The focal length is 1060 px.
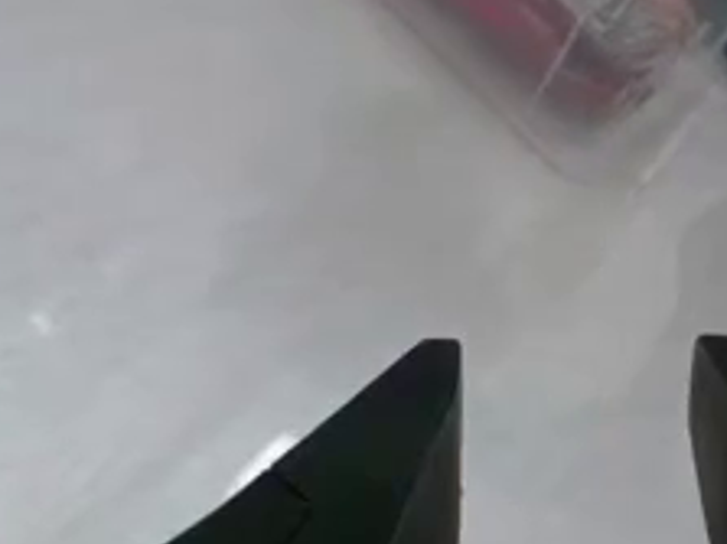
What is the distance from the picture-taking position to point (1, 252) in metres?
0.326

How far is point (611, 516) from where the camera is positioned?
0.350 m

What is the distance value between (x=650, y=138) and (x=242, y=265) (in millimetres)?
215

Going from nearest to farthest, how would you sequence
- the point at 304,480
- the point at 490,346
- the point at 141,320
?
the point at 304,480
the point at 141,320
the point at 490,346

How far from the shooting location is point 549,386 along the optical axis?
372mm

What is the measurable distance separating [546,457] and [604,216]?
127 millimetres

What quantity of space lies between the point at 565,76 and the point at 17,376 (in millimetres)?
262

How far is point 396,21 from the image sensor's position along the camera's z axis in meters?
0.461

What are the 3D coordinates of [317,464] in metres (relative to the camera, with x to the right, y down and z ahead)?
(-0.003, 0.014, 0.078)

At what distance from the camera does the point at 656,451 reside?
14.71 inches

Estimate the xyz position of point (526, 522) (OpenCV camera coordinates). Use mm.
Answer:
(53, 79, 336)

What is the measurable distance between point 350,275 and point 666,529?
0.138 m

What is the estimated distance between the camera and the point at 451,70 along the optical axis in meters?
0.458

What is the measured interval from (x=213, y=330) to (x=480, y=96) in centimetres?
17.9

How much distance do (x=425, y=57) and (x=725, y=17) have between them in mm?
132

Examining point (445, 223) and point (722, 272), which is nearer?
point (445, 223)

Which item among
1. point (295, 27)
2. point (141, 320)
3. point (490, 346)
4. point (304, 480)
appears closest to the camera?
point (304, 480)

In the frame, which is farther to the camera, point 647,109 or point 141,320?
point 647,109

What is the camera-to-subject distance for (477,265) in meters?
0.394

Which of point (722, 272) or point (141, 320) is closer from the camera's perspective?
point (141, 320)

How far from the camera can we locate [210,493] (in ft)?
1.002

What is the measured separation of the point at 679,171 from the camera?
0.478 metres

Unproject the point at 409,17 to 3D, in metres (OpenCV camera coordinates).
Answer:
(0.021, -0.113, 0.466)
